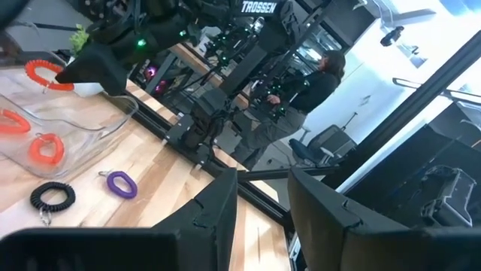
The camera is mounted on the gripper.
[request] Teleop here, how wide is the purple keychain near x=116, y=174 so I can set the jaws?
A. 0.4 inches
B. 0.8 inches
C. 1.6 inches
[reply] C.
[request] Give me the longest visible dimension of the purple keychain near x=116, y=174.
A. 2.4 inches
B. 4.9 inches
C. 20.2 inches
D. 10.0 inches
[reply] A.
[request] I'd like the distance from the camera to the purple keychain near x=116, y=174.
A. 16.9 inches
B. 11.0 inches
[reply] A.
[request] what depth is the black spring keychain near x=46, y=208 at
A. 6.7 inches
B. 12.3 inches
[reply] B.
